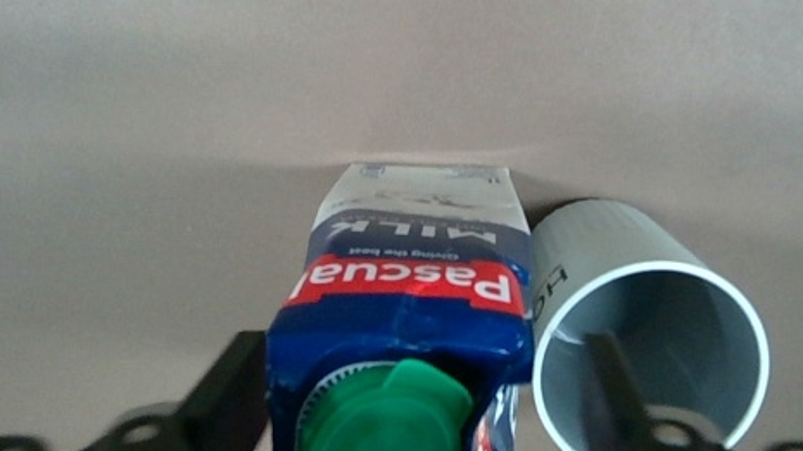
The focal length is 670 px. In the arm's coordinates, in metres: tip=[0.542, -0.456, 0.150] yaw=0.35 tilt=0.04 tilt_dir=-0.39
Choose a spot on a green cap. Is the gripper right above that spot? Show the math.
Green cap: pixel (379, 448)
Going straight down, the gripper lands at: (424, 385)
Error right in the picture ~ -0.008 m
Error up in the picture ~ 0.003 m
Picture right, in the arm's axes = (cos(yaw), sin(yaw)) = (cos(0.35), sin(0.35)) = (0.939, 0.343)
Picture up, in the arm's axes = (-sin(yaw), cos(yaw)) = (-0.343, 0.939)
Move = error right * picture right + error up * picture up = -0.008 * (0.939, 0.343) + 0.003 * (-0.343, 0.939) = (-0.009, 0.000) m
New position = tip + move = (0.542, -0.456) + (-0.009, 0.000) = (0.533, -0.456) m
Length of the move = sqrt((-0.009)**2 + 0.000**2) = 0.009 m
Lined up (within 0.02 m)? 0.009 < 0.02, so yes
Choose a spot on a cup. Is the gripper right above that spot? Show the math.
Cup: pixel (612, 272)
Going straight down, the gripper lands at: (424, 385)
Error right in the picture ~ 0.061 m
Error up in the picture ~ 0.007 m
Picture right, in the arm's axes = (cos(yaw), sin(yaw)) = (cos(0.35), sin(0.35)) = (0.939, 0.343)
Picture up, in the arm's axes = (-sin(yaw), cos(yaw)) = (-0.343, 0.939)
Move = error right * picture right + error up * picture up = 0.061 * (0.939, 0.343) + 0.007 * (-0.343, 0.939) = (0.055, 0.027) m
New position = tip + move = (0.542, -0.456) + (0.055, 0.027) = (0.597, -0.429) m
Length of the move = sqrt(0.055**2 + 0.027**2) = 0.061 m
Lined up (within 0.02 m)? 0.061 >= 0.02, so no
